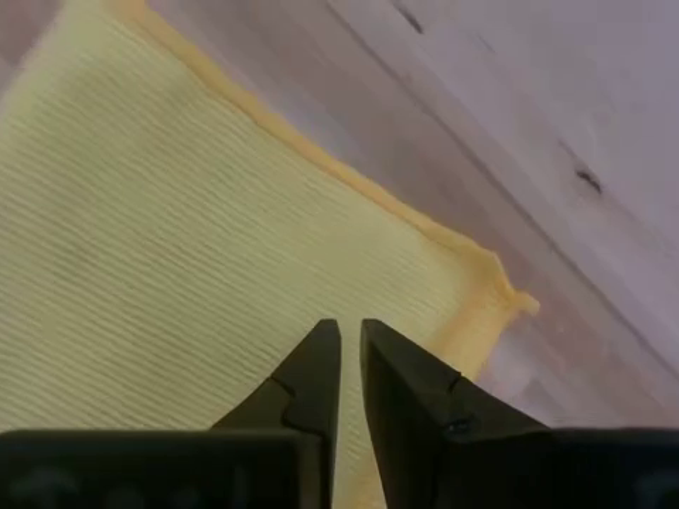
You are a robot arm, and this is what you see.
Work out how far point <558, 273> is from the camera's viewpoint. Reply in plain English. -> Estimated at 5.8 inches.
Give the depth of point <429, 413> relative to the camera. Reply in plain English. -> I'd estimate 2.6 inches.
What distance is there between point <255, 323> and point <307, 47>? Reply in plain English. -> Estimated: 3.2 inches.
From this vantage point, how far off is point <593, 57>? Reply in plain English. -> It's 6.1 inches away.
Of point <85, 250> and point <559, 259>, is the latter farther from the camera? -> Yes
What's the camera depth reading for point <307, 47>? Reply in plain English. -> Somewhere near 5.2 inches.
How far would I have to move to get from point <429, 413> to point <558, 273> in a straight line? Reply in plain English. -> Around 3.9 inches.
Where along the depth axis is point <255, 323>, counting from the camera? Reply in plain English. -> I'd say 4.9 inches.
